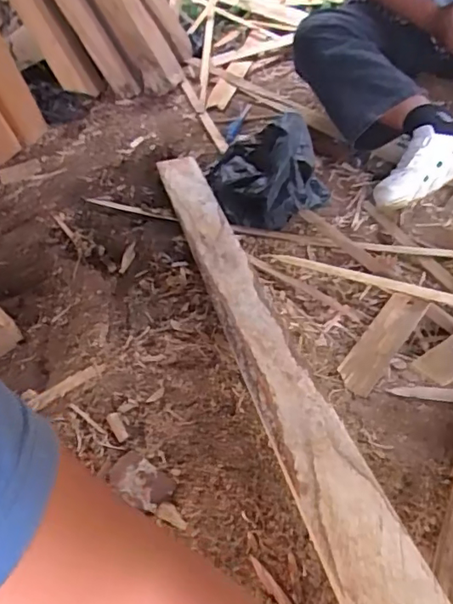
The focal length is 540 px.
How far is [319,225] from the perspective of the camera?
1.035 meters

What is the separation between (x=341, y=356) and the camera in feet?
2.638

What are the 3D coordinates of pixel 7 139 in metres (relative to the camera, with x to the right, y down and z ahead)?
(-0.544, -0.403, 1.407)

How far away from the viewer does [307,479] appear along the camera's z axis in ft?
1.889

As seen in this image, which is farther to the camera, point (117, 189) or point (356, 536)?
point (117, 189)

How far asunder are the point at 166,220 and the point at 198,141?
33.6cm

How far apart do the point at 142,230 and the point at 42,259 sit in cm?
19.7

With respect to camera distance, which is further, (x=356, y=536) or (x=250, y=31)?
(x=250, y=31)

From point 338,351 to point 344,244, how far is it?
0.259 meters

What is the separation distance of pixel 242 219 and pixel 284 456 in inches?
22.50

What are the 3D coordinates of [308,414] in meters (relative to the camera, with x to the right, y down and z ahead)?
(0.100, 0.137, 0.649)

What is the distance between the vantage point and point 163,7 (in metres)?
1.899

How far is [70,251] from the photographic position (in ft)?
3.467

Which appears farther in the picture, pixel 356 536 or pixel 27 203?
pixel 27 203

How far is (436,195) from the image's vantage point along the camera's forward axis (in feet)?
3.664

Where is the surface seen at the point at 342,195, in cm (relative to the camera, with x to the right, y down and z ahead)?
(24.4, -22.2, 114.7)

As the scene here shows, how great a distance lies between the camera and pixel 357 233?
104.5cm

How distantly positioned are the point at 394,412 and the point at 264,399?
0.189 meters

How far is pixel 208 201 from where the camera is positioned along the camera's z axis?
111.0 centimetres

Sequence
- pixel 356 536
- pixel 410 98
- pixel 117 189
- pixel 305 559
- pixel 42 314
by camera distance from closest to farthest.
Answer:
pixel 356 536
pixel 305 559
pixel 42 314
pixel 410 98
pixel 117 189

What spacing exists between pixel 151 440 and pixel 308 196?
55.6 cm

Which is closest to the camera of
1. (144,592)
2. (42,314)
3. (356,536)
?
(144,592)

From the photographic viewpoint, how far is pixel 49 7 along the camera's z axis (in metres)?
1.628
